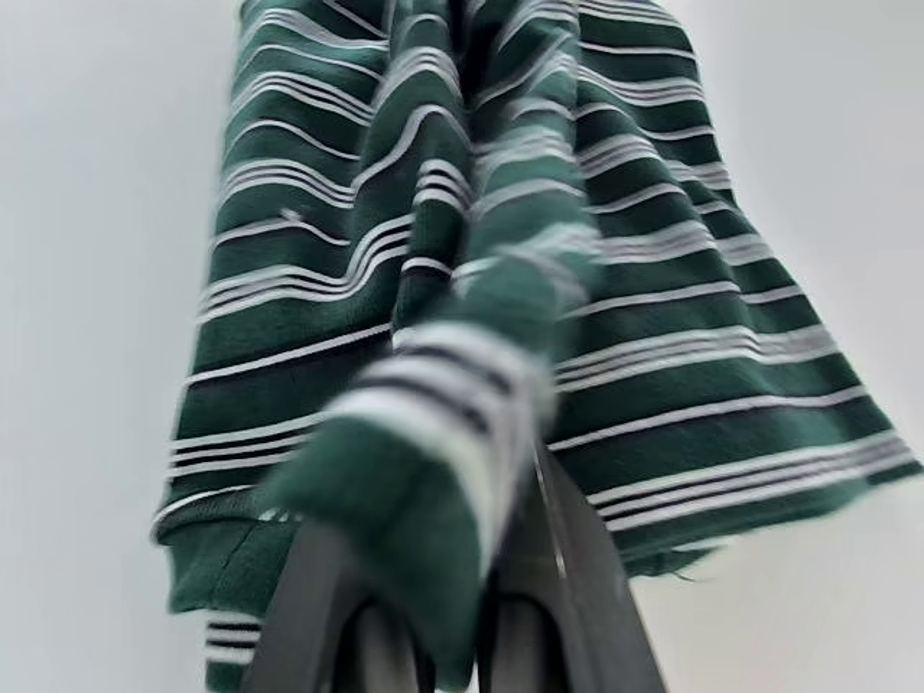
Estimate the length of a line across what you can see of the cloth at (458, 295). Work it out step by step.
Physical span ≈ 19.0 cm
Endpoints: (176, 428), (725, 170)
Apparent span = √((725 - 176)² + (428 - 170)²) = 607 px
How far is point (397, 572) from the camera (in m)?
0.06
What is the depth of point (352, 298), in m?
0.11
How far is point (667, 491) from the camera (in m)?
0.09
